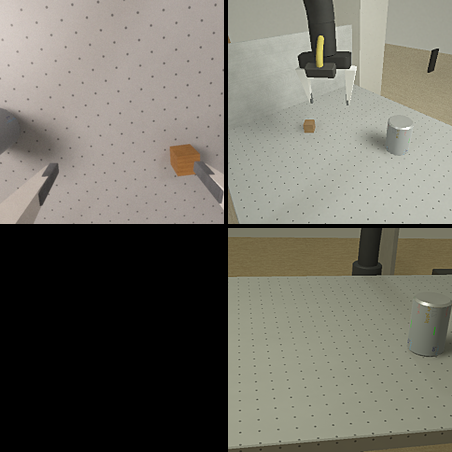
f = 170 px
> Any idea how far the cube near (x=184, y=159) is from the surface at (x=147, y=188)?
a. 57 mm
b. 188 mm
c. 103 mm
c
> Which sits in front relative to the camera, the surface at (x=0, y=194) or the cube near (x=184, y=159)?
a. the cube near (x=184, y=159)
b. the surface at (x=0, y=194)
a
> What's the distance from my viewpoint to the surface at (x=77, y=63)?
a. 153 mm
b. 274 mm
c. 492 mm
b
